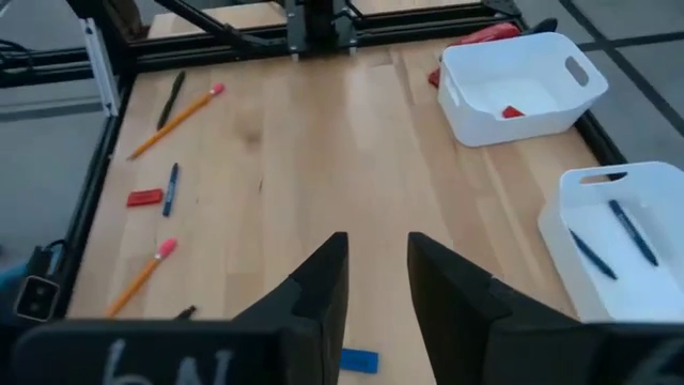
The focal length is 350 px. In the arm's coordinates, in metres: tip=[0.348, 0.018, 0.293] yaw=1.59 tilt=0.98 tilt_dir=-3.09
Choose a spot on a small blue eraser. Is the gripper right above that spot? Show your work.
Small blue eraser: pixel (359, 359)
Spot straight below the gripper: (367, 378)
Offset right in the image ≈ -0.007 m
Offset up in the image ≈ 0.017 m
Image right, in the arm's axes = (cos(yaw), sin(yaw)) = (cos(1.59), sin(1.59)) = (-0.019, 1.000)
Image up, in the arm's axes = (-sin(yaw), cos(yaw)) = (-1.000, -0.019)
Move = offset right × image right + offset up × image up = -0.007 × (-0.019, 1.000) + 0.017 × (-1.000, -0.019) = (-0.017, -0.007) m
Goal = tip + move = (0.348, 0.018) + (-0.017, -0.007) = (0.331, 0.011) m
Distance to move = √((-0.017)² + (-0.007)²) = 0.018 m
Lined up (within 0.02 m)? 0.018 < 0.02, so yes
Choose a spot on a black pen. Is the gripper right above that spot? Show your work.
Black pen: pixel (606, 271)
Spot straight below the gripper: (367, 378)
Offset right in the image ≈ 0.282 m
Offset up in the image ≈ 0.108 m
Image right, in the arm's axes = (cos(yaw), sin(yaw)) = (cos(1.59), sin(1.59)) = (-0.019, 1.000)
Image up, in the arm's axes = (-sin(yaw), cos(yaw)) = (-1.000, -0.019)
Move = offset right × image right + offset up × image up = 0.282 × (-0.019, 1.000) + 0.108 × (-1.000, -0.019) = (-0.113, 0.280) m
Goal = tip + move = (0.348, 0.018) + (-0.113, 0.280) = (0.235, 0.298) m
Distance to move = √((-0.113)² + 0.280²) = 0.302 m
Lined up (within 0.02 m)? 0.302 ≥ 0.02, so no
